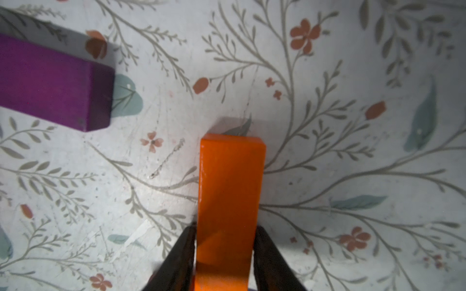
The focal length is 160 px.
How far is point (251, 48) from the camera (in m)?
0.075
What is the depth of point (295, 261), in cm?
9.9
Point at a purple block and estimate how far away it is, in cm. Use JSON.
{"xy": [57, 87], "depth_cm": 6.8}
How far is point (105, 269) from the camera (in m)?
0.107
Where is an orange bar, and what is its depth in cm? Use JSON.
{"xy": [232, 156], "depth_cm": 7.3}
